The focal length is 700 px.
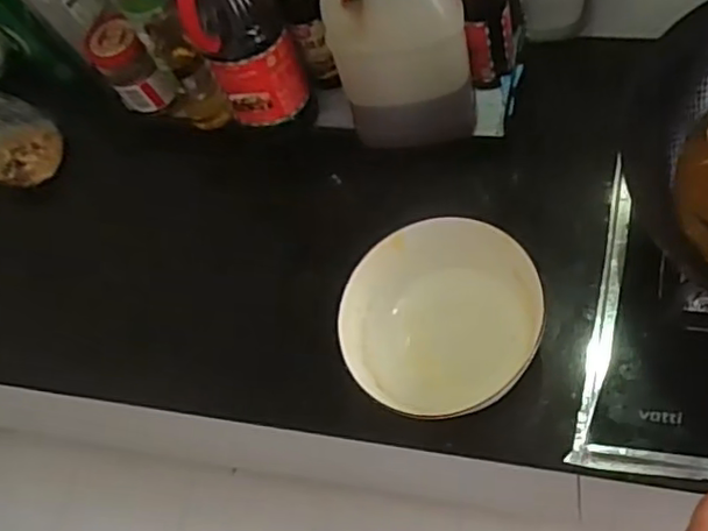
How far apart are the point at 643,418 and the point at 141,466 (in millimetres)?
1283

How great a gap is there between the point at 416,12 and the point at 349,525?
1.085 metres

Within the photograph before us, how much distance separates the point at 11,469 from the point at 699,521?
5.675ft

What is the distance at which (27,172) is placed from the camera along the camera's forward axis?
1.013 meters

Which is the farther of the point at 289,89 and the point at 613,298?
the point at 289,89

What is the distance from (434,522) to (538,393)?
2.621 feet

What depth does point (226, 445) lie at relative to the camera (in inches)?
62.34

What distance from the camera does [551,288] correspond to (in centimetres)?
73.4

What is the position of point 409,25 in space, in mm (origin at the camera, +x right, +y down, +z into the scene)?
(62, -233, 730)

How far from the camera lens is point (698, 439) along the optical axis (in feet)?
1.986

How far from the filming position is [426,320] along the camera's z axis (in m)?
0.716

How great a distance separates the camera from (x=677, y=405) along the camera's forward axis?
62.5 cm

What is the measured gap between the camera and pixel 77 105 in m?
1.053

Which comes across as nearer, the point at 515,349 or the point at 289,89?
the point at 515,349

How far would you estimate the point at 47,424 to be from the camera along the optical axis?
68.62 inches

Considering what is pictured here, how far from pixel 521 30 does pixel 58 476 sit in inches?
56.44

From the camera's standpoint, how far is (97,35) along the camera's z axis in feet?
3.030

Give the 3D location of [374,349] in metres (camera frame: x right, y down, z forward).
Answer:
(0.025, 0.088, 0.707)

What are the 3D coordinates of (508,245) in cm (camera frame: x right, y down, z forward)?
(15.4, -1.8, 67.5)

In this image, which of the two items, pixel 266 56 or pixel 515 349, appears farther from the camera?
pixel 266 56

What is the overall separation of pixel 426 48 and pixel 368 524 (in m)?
1.036
